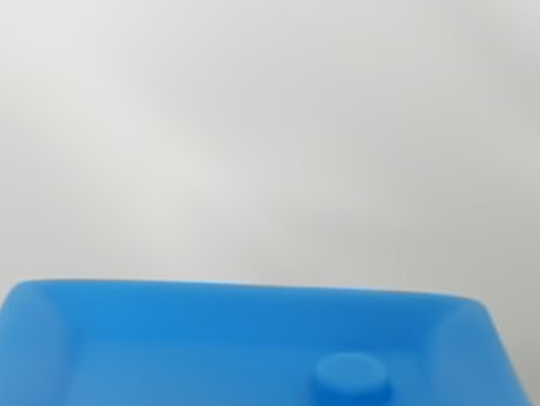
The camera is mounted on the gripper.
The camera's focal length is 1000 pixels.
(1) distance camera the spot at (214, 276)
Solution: About 20.0 centimeters.
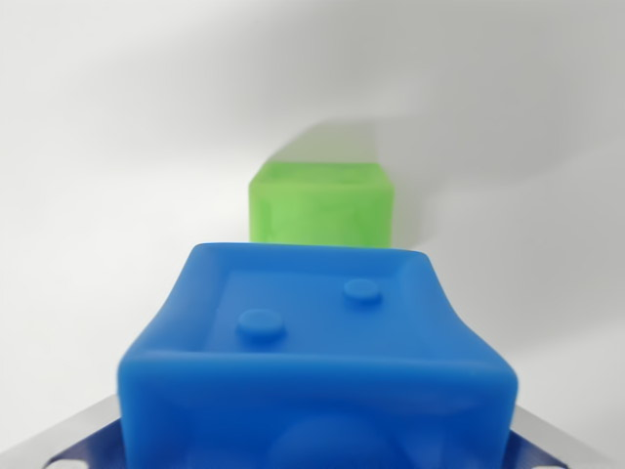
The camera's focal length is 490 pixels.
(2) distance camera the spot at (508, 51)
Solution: About 21.5 centimeters.
